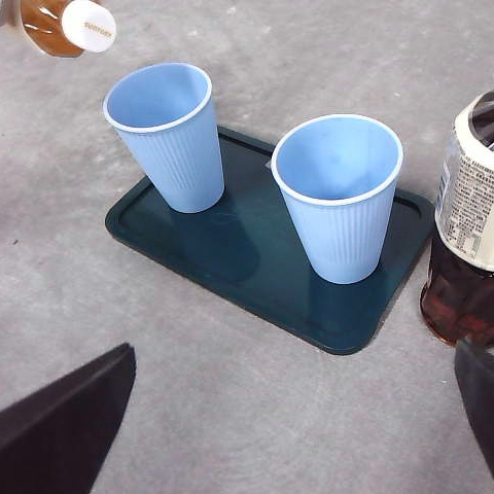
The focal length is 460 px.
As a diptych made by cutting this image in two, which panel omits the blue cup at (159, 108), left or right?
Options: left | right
right
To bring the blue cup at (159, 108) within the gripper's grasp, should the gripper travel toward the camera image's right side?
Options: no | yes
no
